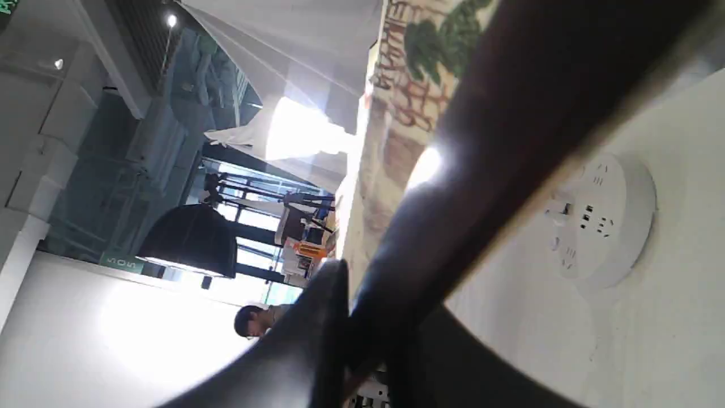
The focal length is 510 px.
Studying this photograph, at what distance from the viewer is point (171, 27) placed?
5024mm

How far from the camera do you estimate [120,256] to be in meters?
4.916

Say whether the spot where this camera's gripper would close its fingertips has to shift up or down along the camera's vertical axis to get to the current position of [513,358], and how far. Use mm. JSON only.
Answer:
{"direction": "down", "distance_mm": 209}

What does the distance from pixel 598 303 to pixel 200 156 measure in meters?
5.424

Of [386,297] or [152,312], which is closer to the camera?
[386,297]

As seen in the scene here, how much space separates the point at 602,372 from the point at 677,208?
16.9 centimetres

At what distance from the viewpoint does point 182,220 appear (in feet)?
13.088

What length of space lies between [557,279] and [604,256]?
13.1cm

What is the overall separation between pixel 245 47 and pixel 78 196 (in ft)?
10.413

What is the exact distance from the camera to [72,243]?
14.728ft

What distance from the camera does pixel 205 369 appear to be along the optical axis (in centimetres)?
387.1

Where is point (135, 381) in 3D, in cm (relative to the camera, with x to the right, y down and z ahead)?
(-167.2, 150.6, 374.2)

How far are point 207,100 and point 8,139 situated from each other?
2.229m

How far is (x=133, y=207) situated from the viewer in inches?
203.01

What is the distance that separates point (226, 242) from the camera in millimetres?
4029

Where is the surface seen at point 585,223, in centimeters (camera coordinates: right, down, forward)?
(22.5, 5.1, 52.7)

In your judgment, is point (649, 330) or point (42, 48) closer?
point (649, 330)

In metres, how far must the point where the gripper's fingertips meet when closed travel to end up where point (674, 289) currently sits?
0.408

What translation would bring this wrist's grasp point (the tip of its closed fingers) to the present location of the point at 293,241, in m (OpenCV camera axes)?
(-0.491, 0.429, 3.329)

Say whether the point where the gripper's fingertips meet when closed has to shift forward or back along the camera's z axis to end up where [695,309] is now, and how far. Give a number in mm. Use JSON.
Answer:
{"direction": "forward", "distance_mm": 283}

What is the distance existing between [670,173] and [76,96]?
4.442 m

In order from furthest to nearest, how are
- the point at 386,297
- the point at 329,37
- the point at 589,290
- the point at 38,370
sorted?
1. the point at 38,370
2. the point at 329,37
3. the point at 589,290
4. the point at 386,297

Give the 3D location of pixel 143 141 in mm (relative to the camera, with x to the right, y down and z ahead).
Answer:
(-2255, -323, 5199)

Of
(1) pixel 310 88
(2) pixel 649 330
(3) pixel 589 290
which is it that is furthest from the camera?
(1) pixel 310 88

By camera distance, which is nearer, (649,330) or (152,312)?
(649,330)

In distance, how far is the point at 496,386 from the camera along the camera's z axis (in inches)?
2.57

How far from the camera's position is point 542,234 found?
0.670 metres
